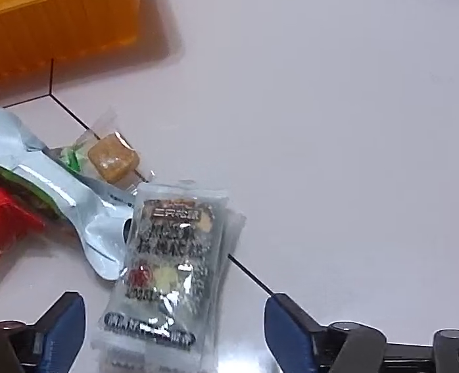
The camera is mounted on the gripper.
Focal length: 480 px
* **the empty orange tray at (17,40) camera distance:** 31 cm.
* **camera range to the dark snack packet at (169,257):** 20 cm.
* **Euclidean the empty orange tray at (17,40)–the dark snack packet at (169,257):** 21 cm.
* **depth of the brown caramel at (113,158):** 24 cm.
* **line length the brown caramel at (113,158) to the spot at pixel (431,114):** 18 cm.
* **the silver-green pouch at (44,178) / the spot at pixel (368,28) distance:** 24 cm.
